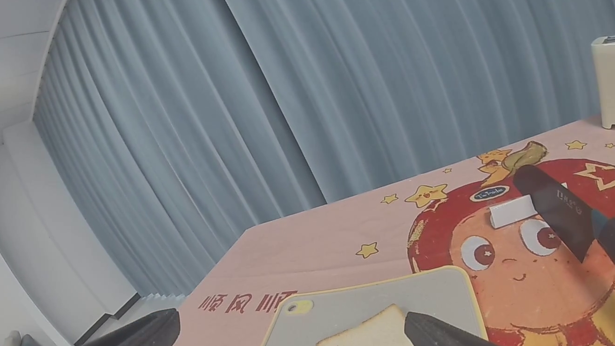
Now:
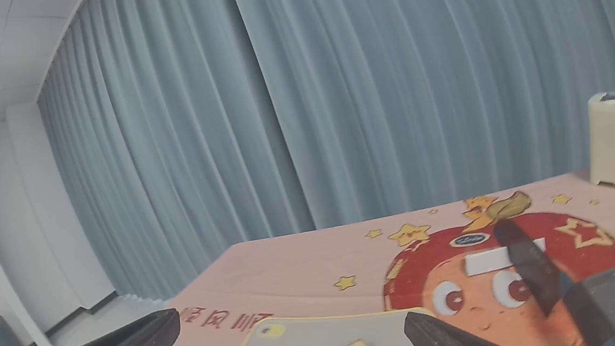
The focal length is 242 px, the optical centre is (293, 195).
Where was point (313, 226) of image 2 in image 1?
[324, 201]
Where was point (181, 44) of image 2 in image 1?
[168, 38]
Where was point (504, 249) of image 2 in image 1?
[527, 198]
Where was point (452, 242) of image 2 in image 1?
[472, 198]
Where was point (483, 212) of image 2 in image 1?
[499, 165]
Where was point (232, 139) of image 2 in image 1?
[232, 125]
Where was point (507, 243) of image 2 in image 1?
[529, 192]
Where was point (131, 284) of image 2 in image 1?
[153, 284]
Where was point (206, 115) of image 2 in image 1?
[203, 104]
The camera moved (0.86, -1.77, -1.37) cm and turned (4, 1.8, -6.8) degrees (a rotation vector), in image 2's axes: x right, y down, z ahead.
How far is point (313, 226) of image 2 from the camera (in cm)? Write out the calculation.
In image 1: (324, 201)
Lens distortion: small
With the camera's turn undone = (324, 201) rotated by (-4, -1.8, 6.8) degrees = (315, 221)
Disparity in y = 221 - 226 = -5 px, too small to triangulate
Estimated depth: about 118.9 cm
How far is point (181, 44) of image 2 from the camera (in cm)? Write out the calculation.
In image 1: (168, 38)
Lens distortion: too large to triangulate
Estimated depth: about 111.6 cm
